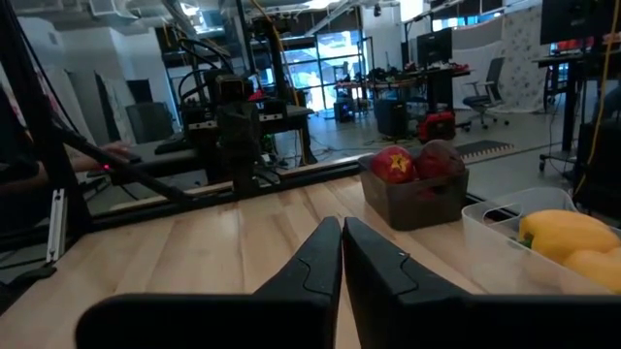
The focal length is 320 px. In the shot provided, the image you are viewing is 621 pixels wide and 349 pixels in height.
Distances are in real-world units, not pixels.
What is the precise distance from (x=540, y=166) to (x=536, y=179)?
12.87 inches

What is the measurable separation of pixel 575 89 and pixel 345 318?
3641 millimetres

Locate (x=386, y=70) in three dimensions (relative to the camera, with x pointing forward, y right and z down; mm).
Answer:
(5334, 1265, -1802)

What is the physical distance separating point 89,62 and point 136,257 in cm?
492.3

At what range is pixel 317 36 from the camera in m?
5.241

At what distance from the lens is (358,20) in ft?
17.488

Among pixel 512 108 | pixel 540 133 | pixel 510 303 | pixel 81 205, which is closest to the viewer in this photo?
pixel 510 303

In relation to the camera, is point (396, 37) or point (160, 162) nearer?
point (160, 162)

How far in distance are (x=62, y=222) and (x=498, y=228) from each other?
2.396ft

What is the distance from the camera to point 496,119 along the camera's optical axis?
15.952 feet

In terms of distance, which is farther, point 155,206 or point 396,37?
point 396,37

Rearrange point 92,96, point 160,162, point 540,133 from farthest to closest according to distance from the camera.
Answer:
point 540,133 → point 92,96 → point 160,162

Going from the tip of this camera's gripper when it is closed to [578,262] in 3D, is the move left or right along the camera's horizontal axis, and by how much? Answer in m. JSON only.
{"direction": "right", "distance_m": 0.215}

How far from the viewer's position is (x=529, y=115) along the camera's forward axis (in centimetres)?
484.3

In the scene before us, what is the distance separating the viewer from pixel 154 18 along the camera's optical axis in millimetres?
4514

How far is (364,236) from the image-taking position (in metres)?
0.088

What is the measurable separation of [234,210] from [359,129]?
4.659 metres

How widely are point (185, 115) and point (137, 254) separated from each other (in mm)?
258

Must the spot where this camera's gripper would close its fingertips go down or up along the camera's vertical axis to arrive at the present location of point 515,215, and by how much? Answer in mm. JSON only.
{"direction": "down", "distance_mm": 30}

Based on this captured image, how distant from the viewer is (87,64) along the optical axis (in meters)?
4.252

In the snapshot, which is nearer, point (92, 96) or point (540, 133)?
point (92, 96)

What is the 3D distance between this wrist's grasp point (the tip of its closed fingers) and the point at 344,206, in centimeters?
51.6

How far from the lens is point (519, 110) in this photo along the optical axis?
5171 millimetres

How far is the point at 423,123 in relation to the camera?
468.9 centimetres

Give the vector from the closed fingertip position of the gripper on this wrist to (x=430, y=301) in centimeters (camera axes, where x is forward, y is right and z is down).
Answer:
(-5.3, 1.1, 0.4)

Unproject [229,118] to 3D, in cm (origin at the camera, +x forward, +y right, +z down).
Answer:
(53.6, -14.0, -9.8)

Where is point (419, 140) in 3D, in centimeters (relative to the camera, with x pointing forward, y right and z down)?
(476.1, 162.6, -55.2)
